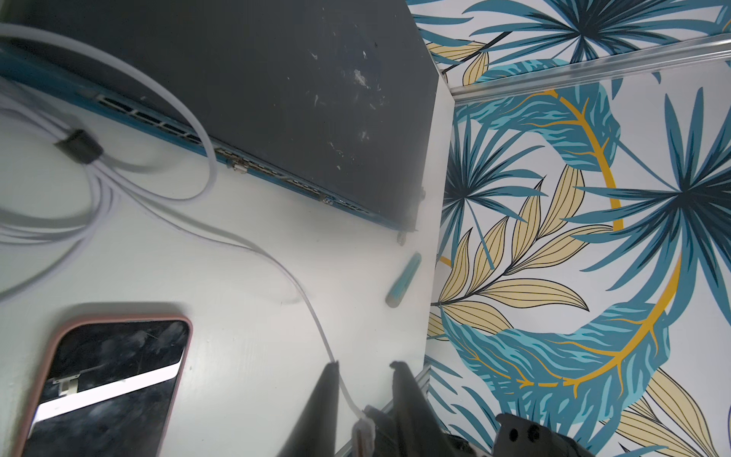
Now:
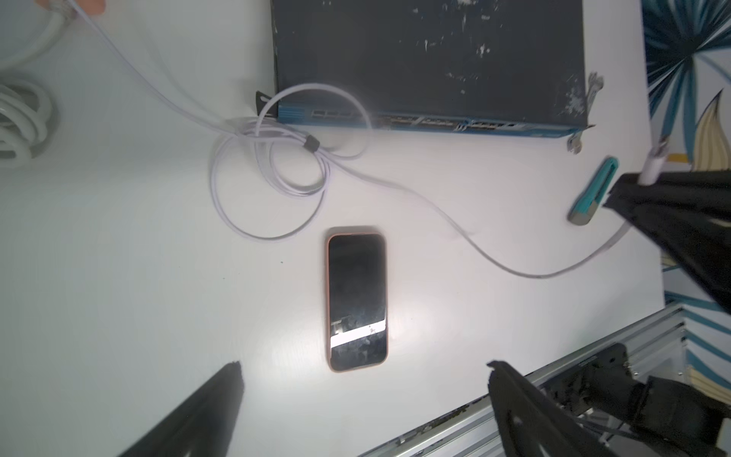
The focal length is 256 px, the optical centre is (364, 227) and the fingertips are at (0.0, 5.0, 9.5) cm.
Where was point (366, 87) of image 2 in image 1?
[212, 107]
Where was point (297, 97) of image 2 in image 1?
[69, 59]
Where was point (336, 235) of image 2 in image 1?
[85, 324]
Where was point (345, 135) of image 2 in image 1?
[169, 156]
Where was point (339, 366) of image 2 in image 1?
out of view
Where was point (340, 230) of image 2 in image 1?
[97, 314]
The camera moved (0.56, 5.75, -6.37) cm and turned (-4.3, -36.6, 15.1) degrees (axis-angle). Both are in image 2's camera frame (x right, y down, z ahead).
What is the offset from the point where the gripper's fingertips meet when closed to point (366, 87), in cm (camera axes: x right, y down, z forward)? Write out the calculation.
Match in image 1: (212, 107)
Lens distortion: small, but non-square pixels can throw off triangulation
Depth by eye ≈ 26.8 cm
Right of the camera ≈ 0.1 cm
Down from the camera ≈ -13.8 cm
Offset = (right, down, depth) − fingertips = (0.1, -13.8, 26.8) − (0.0, 5.0, 9.5) = (0.1, -18.8, 17.3) cm
Is that point where the fingertips would close? no
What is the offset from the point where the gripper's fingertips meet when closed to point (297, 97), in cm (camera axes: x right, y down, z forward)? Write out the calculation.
Match in image 1: (69, 59)
Lens distortion: small, but non-square pixels can throw off triangulation
Depth by eye ≈ 24.5 cm
Right of the camera ≈ -6.4 cm
Down from the camera ≈ -11.6 cm
Offset = (right, down, depth) − fingertips = (-6.4, -11.6, 24.5) − (0.0, 5.0, 9.5) = (-6.4, -16.6, 15.0) cm
Is that point where the fingertips would close? no
